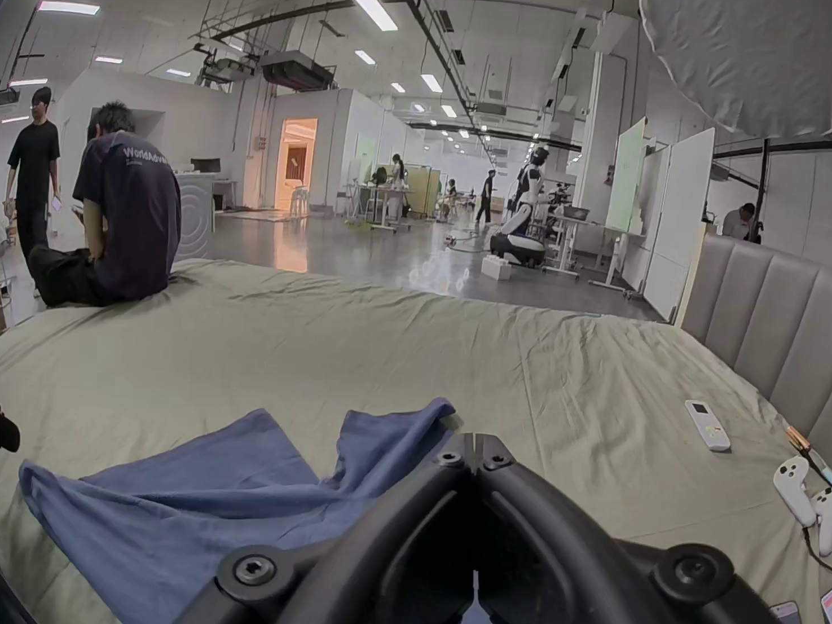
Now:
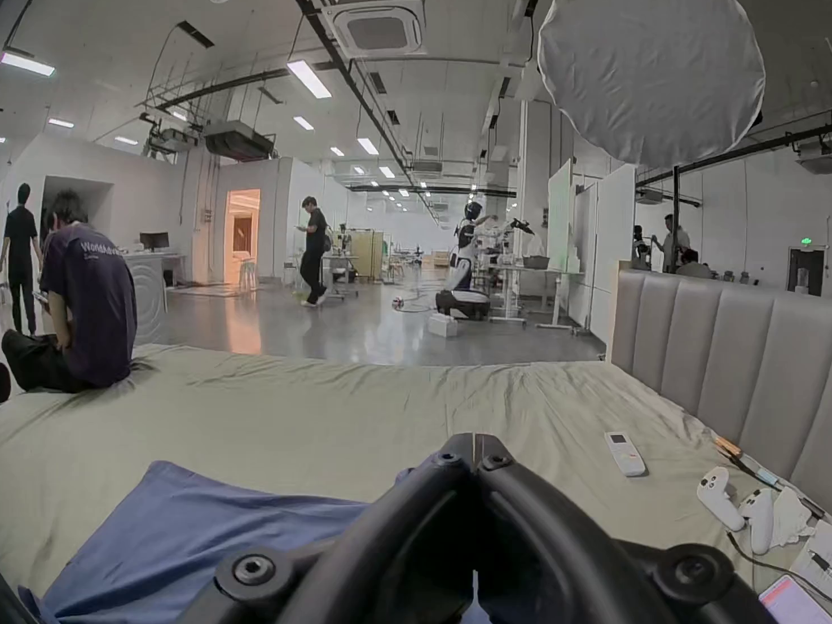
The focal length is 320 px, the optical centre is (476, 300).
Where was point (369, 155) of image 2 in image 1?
[432, 92]
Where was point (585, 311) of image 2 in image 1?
[641, 276]
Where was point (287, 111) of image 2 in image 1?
[349, 45]
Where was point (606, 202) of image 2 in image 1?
[676, 168]
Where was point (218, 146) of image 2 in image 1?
[275, 75]
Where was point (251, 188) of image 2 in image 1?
[308, 118]
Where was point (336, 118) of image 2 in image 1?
[400, 53]
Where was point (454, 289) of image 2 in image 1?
[511, 233]
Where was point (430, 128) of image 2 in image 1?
[497, 72]
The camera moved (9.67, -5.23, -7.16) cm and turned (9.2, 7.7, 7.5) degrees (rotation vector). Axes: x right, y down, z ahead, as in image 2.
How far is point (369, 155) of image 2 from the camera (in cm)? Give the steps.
Same point in image 1: (432, 92)
Lens distortion: too large to triangulate
Depth by eye ≈ 714.1 cm
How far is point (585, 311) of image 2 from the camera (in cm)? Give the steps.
Same point in image 1: (641, 276)
Lens distortion: too large to triangulate
Depth by eye ≈ 373.8 cm
